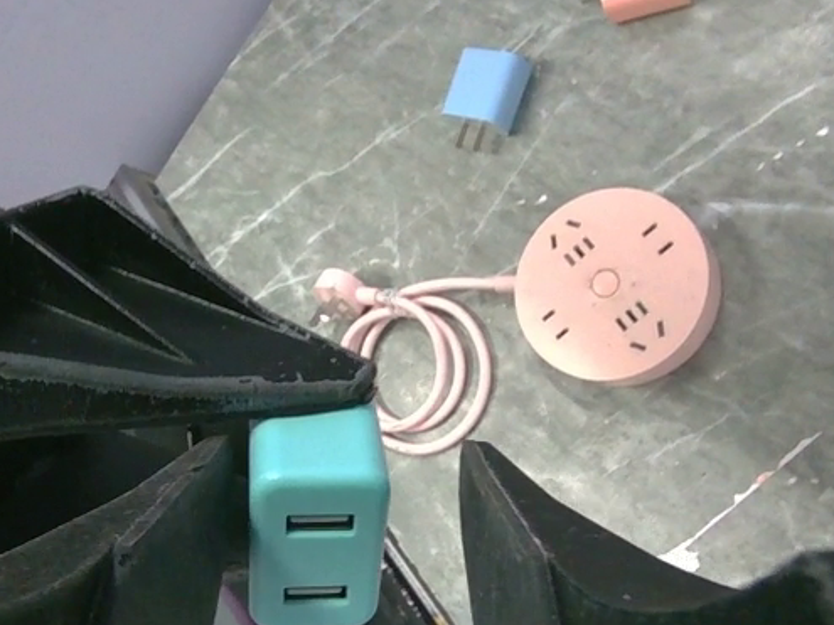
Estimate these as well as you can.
First claim: the teal USB charger plug is closer to the camera than the round pink socket hub. Second claim: the round pink socket hub is closer to the camera than the teal USB charger plug. Which should be rejected, the second claim or the first claim?
(A) the first claim
(B) the second claim
(B) the second claim
If the teal USB charger plug gets picked up only if it is not closer to the camera than the round pink socket hub, does the teal USB charger plug get picked up?
(A) no
(B) yes
(A) no
To push the teal USB charger plug away from the round pink socket hub, should I put my hand on the right or left side of the teal USB charger plug, as seen from the camera?
(A) left
(B) right
(B) right
Counting items across the picture from one side, which side, left or right, should you count from for the round pink socket hub to be counted before the teal USB charger plug?
(A) left
(B) right
(B) right
Taking the top-left corner as the origin, which would have the minimum y pixel coordinate, the teal USB charger plug or the round pink socket hub?
(A) the round pink socket hub
(B) the teal USB charger plug
(A) the round pink socket hub
